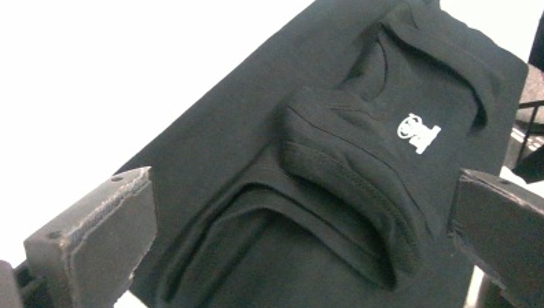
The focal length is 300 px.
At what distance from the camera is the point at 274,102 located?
0.685ft

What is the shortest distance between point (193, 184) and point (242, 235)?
0.134 feet

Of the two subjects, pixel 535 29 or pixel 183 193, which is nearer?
pixel 183 193

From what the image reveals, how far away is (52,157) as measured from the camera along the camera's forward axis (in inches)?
6.59

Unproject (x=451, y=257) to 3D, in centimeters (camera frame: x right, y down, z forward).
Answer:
(11.7, 6.8, 19.1)

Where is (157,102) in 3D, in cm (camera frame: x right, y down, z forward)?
(-7.5, -3.4, 19.5)

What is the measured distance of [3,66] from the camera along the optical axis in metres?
0.185

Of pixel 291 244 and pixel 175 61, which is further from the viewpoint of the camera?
pixel 175 61

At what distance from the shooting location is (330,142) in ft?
0.536

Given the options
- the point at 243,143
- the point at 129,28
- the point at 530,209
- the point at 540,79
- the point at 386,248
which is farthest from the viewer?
the point at 540,79

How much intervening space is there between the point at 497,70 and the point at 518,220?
28.9 cm

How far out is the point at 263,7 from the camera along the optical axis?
254 millimetres

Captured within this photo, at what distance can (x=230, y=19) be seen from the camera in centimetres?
24.0

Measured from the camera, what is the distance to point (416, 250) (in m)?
0.157

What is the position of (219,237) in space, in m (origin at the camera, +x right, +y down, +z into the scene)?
(-0.029, 0.046, 0.165)

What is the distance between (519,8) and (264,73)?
34.7 cm

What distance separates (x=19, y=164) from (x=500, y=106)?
36.0 centimetres

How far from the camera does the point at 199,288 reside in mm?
153

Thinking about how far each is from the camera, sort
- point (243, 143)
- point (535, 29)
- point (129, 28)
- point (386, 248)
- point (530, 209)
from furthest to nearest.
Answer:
1. point (535, 29)
2. point (129, 28)
3. point (243, 143)
4. point (386, 248)
5. point (530, 209)

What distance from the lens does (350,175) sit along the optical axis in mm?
157

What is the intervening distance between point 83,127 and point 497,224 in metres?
0.202

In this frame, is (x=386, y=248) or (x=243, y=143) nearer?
(x=386, y=248)

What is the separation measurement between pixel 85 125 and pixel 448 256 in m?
0.242
